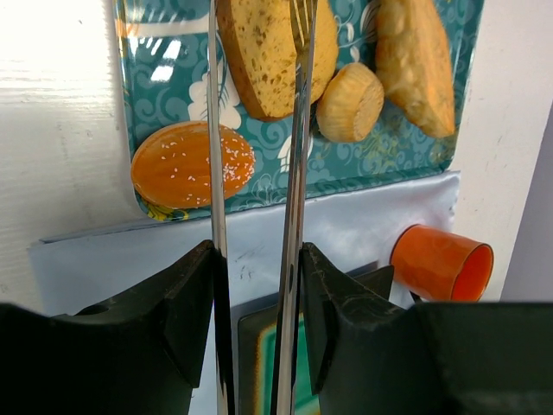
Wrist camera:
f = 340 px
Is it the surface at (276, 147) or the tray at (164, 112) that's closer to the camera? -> tray at (164, 112)
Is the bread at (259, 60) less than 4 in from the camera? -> No.
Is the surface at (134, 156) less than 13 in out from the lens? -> Yes.
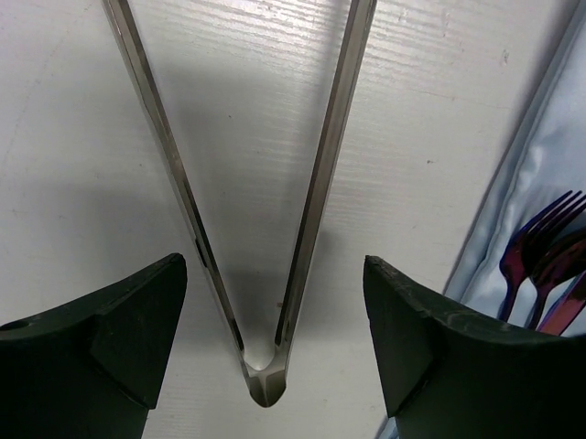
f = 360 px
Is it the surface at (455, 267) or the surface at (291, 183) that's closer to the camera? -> surface at (291, 183)
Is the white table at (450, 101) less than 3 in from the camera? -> No.
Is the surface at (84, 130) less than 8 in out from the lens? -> Yes.
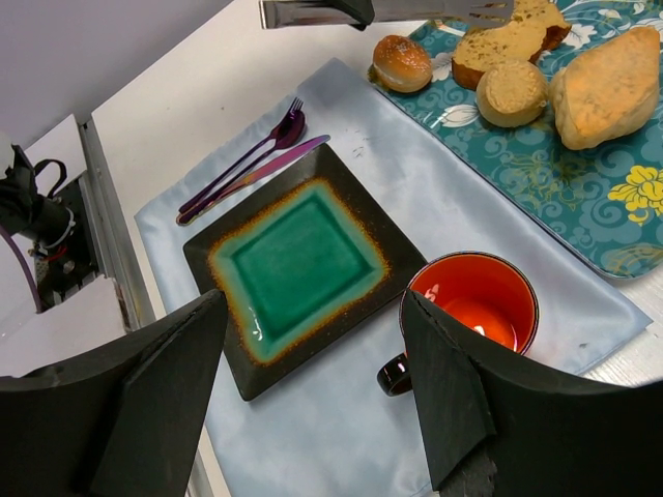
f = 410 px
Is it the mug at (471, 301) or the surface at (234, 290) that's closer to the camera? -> mug at (471, 301)
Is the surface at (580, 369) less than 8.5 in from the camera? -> No.
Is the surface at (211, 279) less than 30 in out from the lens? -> Yes.
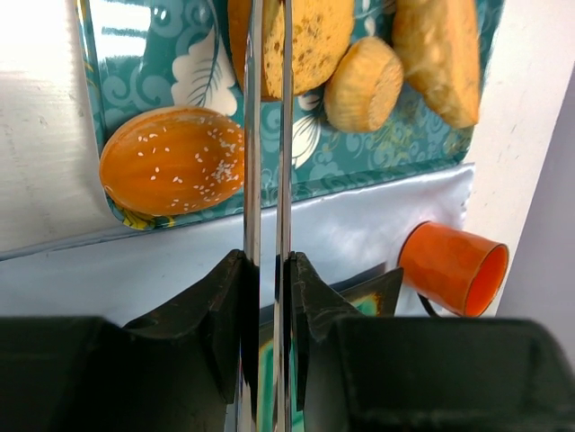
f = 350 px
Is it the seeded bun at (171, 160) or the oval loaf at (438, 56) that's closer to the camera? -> seeded bun
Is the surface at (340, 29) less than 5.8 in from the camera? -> No.
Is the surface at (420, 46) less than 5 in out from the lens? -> No.
